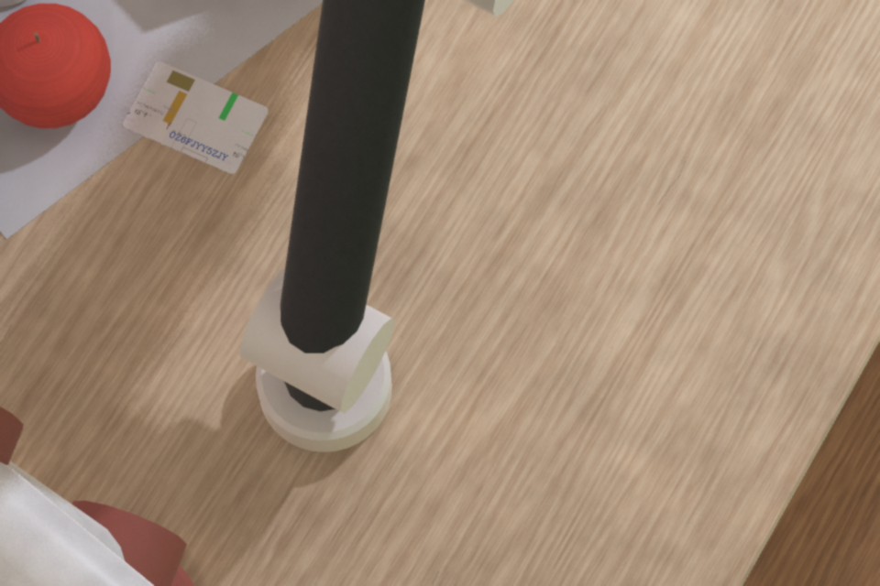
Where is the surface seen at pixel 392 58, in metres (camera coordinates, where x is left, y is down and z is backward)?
(0.024, -0.119, -1.250)

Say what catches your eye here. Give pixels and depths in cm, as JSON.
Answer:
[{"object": "card", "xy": [195, 117], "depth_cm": 167.7}]

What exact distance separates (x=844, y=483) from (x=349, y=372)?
1124mm

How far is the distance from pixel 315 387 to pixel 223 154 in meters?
0.243

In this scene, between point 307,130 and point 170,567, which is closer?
point 307,130

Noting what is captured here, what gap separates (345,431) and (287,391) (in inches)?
1.80

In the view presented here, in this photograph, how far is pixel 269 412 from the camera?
157.5cm

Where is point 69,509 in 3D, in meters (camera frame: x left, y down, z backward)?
(0.206, 0.120, -1.370)

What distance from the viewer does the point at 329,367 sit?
1480mm

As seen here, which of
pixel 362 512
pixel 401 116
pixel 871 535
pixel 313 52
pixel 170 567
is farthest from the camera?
pixel 871 535

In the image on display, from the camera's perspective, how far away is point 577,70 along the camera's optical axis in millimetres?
1690

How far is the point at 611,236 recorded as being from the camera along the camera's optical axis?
1.649 meters

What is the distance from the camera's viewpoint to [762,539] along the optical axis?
5.181ft

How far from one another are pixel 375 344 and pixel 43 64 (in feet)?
1.001

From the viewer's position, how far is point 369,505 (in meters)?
1.588

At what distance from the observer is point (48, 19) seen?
1620 millimetres

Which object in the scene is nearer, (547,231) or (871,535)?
(547,231)

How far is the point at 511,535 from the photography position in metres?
1.581
